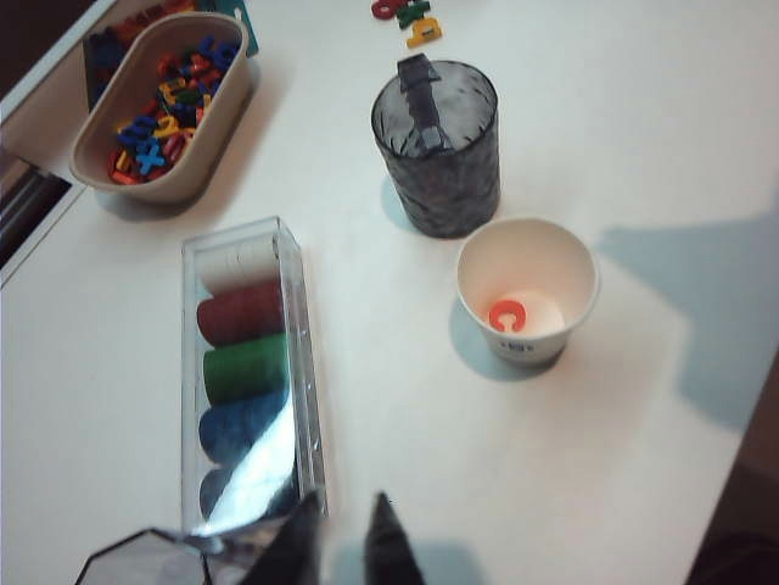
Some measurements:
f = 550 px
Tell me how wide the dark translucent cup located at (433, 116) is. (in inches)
3 inches
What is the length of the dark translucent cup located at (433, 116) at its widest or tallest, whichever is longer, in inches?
5 inches
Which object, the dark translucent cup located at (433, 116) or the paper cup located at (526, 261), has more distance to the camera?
the dark translucent cup
